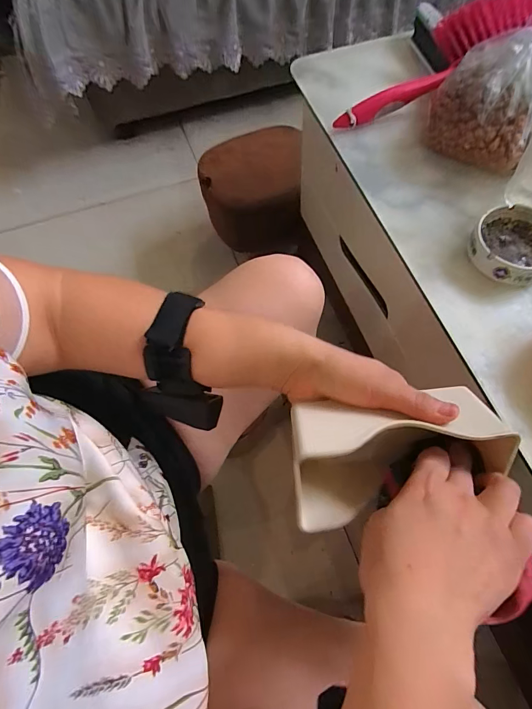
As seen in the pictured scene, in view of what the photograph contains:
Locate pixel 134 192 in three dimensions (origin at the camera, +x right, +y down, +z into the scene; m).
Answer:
(-0.384, -0.467, 1.181)

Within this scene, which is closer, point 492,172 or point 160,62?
point 492,172

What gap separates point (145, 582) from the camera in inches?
8.95

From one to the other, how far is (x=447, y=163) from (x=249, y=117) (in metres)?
1.030

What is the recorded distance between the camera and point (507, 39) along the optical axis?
46.9 cm

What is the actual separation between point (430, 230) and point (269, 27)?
3.144ft

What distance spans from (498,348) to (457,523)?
10.78 inches

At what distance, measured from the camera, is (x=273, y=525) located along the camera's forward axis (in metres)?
0.720

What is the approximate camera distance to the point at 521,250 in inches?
17.33

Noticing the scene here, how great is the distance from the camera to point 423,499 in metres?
0.213

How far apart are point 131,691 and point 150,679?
1.2 cm

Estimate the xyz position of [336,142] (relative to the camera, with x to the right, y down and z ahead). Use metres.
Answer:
(0.106, -0.302, 0.562)

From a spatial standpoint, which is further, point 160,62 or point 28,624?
point 160,62

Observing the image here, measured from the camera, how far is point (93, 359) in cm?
30.2

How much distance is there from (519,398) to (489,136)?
0.337 metres

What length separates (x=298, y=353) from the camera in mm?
275

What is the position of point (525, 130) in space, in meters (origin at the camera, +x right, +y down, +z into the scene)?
(0.321, -0.271, 0.461)

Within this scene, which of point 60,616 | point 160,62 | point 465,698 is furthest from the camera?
point 160,62

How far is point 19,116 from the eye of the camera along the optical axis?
1.398 m

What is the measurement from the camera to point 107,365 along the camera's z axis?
0.307 meters

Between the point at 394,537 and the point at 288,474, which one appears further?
the point at 288,474

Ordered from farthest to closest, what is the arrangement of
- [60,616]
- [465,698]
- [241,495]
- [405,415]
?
[241,495] → [405,415] → [60,616] → [465,698]

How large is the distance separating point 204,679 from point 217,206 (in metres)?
0.864
